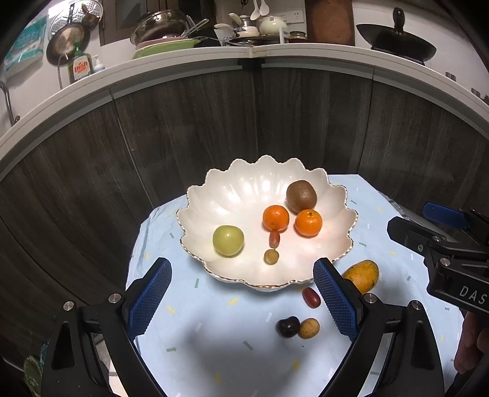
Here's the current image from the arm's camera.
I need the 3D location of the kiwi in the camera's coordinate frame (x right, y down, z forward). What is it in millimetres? (104, -20, 318)
